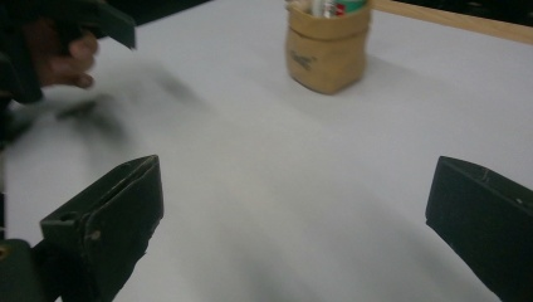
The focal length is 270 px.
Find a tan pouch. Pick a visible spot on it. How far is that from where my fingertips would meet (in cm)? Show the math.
Where the fingertips would meet: at (287, 166), depth ≈ 11.2 cm
Tan pouch: at (326, 40), depth ≈ 23.6 cm
Forward = object depth - fingertip depth = 23.6 - 11.2 = 12.4 cm
Right of the fingertips ≈ 4.3 cm
Down from the fingertips ≈ -10.2 cm
Total distance = sqrt(forward^2 + right^2 + down^2) = sqrt(12.4^2 + 4.3^2 + (-10.2)^2) = 16.6 cm
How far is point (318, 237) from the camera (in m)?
0.172
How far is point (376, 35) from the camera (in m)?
0.354
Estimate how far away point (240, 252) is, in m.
0.172
